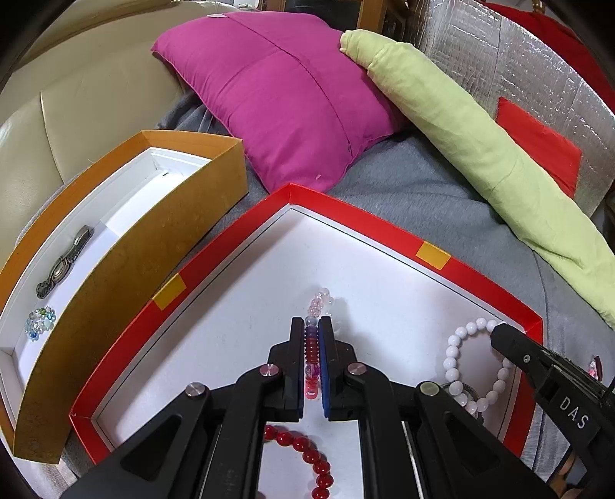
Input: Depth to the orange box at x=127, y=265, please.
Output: approx. 12.6cm
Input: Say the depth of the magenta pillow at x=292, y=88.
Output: approx. 21.0cm
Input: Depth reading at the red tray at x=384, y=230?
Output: approx. 17.9cm
